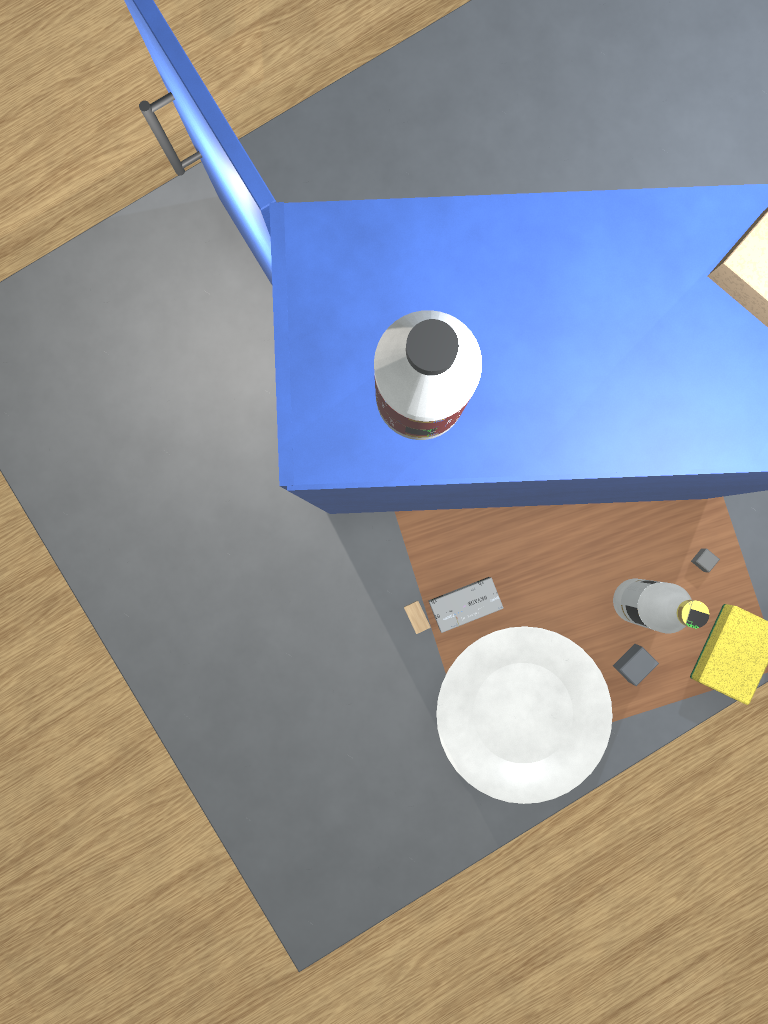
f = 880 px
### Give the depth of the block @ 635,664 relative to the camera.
Estimated at 1149 mm.

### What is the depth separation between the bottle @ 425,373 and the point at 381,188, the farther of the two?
Around 701 mm deeper.

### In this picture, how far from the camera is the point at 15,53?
I'd estimate 1972 mm.

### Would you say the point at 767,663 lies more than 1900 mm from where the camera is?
no

